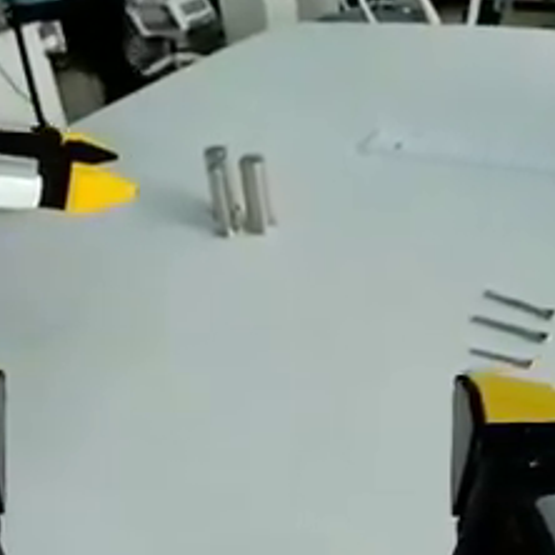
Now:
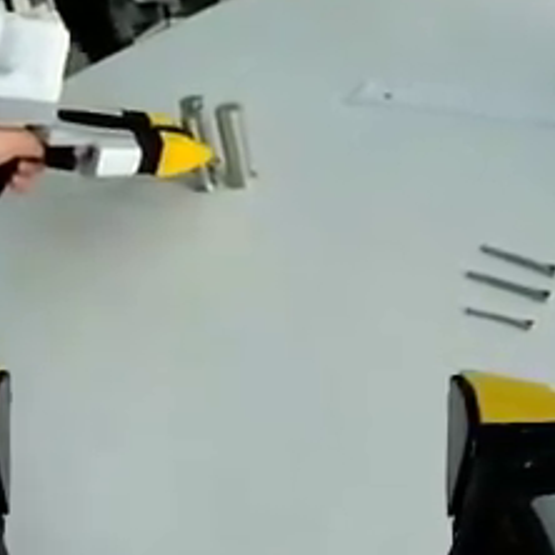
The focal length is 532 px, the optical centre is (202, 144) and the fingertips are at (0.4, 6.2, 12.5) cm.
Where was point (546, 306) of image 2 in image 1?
[544, 346]
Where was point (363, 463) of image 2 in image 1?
[371, 487]
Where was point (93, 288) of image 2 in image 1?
[114, 325]
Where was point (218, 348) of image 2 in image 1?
[238, 384]
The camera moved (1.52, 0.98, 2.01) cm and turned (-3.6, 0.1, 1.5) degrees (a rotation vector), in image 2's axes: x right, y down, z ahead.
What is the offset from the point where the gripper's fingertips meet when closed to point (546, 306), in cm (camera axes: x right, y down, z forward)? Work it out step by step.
Same point in image 1: (544, 346)
Lens distortion: too large to triangulate
Depth ≈ 23.5 cm
Right of the camera ≈ 18.7 cm
Down from the camera ≈ 8.8 cm
Offset = (right, down, depth) − fingertips = (18.7, 8.8, 23.5) − (0.4, 6.2, 12.5) = (18.3, 2.6, 11.0) cm
Would closing now pinch that exact spot? no
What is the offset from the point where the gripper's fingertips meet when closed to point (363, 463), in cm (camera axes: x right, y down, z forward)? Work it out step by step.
Same point in image 1: (371, 487)
Lens distortion: too large to triangulate
Depth ≈ 19.0 cm
Right of the camera ≈ 6.9 cm
Down from the camera ≈ 13.7 cm
Offset = (right, down, depth) − fingertips = (6.9, 13.7, 19.0) − (0.4, 6.2, 12.5) = (6.5, 7.5, 6.5) cm
Would closing now pinch that exact spot? no
